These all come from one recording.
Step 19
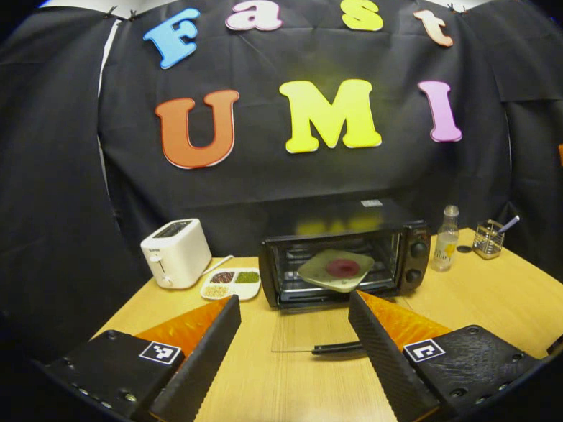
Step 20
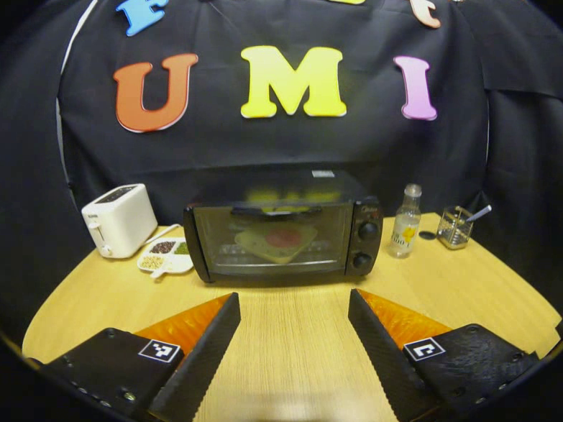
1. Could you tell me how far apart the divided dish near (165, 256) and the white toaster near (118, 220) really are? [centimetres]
Best guess: 13.7 centimeters.
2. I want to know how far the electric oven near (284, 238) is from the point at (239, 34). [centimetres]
approx 69.9 centimeters
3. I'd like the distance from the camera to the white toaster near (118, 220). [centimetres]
It's 40.6 centimeters away.
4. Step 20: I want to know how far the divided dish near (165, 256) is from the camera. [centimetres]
Looks like 44.7 centimeters.
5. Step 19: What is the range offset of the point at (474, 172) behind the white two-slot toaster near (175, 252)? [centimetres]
Around 18.6 centimeters deeper.
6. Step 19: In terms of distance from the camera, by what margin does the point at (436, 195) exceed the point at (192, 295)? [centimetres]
The gap is 22.2 centimeters.
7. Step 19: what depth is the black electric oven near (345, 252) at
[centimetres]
It's roughly 50.5 centimeters from the lens.
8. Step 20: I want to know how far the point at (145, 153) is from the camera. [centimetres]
It's roughly 58.1 centimeters from the lens.
